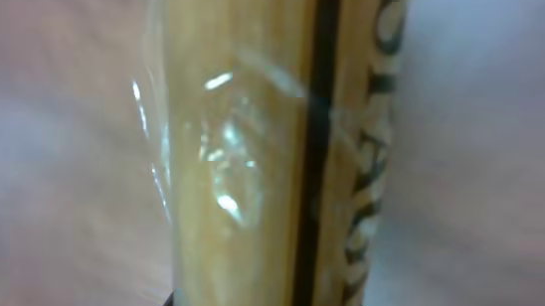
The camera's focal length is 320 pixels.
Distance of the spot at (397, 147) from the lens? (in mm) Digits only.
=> 162
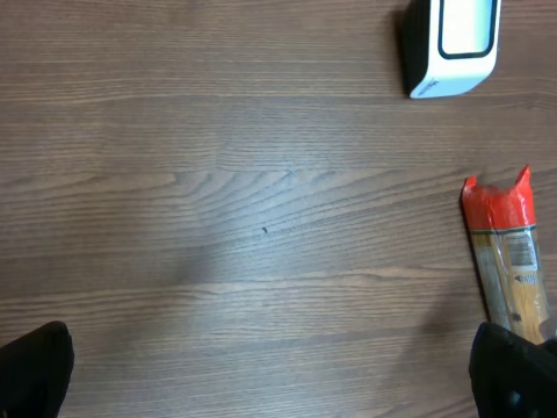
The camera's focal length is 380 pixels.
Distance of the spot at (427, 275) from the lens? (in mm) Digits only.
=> 475
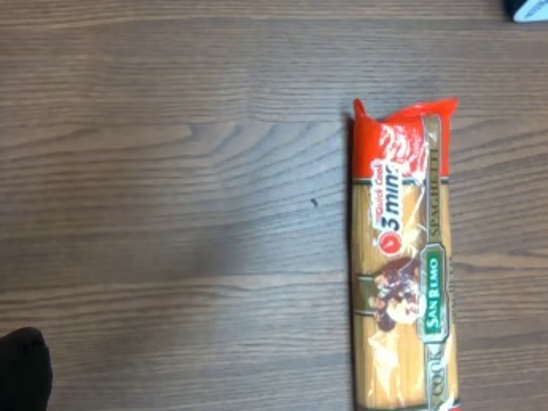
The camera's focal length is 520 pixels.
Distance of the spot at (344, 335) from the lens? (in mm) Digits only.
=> 435
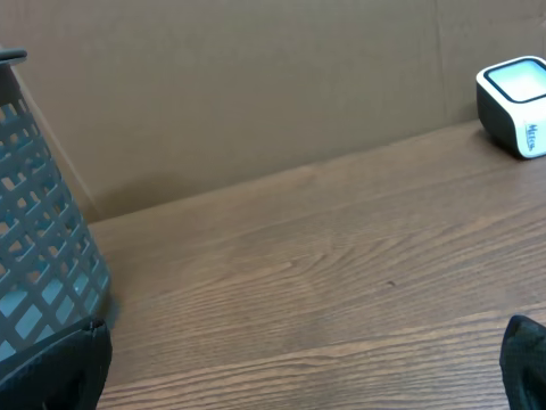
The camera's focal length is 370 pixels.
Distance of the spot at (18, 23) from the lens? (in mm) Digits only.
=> 592
